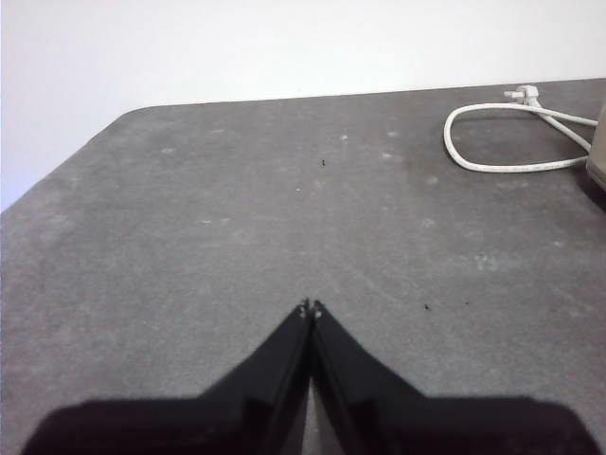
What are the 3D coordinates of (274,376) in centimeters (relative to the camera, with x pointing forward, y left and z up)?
(8.6, 0.7, -3.0)

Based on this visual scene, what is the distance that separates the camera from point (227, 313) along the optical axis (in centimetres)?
30.9

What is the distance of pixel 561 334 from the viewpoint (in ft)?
0.893

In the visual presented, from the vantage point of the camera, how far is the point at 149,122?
0.689 m

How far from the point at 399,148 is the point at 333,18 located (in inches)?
11.27

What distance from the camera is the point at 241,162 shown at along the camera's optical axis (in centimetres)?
53.3

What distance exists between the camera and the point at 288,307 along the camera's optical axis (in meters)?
0.309

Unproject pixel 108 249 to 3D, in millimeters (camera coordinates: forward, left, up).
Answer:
(388, 181, -20)

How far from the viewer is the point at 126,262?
0.369 metres

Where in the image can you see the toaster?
(598, 156)

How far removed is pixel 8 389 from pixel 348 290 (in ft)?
0.748

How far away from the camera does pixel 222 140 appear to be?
598 millimetres

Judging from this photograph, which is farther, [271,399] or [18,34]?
[18,34]

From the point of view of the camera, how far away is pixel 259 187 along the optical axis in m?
0.471

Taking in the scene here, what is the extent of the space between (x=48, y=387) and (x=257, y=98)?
0.591 metres

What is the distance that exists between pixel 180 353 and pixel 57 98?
66.1 cm

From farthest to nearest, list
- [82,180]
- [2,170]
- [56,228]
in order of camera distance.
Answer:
1. [2,170]
2. [82,180]
3. [56,228]

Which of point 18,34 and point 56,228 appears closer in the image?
point 56,228
